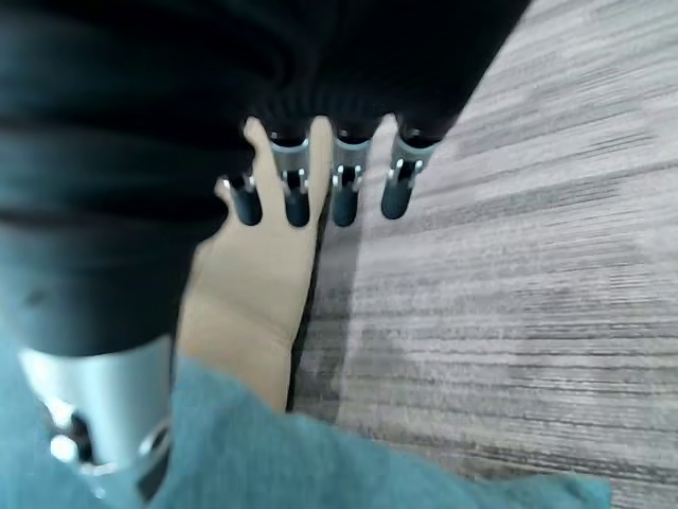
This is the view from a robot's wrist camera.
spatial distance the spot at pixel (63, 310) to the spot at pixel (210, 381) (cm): 10.3
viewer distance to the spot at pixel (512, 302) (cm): 35.7
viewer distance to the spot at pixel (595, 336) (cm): 30.6
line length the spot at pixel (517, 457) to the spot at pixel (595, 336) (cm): 13.0
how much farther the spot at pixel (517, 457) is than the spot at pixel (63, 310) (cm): 23.4
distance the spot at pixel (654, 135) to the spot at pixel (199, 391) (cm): 52.1
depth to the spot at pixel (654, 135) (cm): 36.9
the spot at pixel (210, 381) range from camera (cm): 15.0
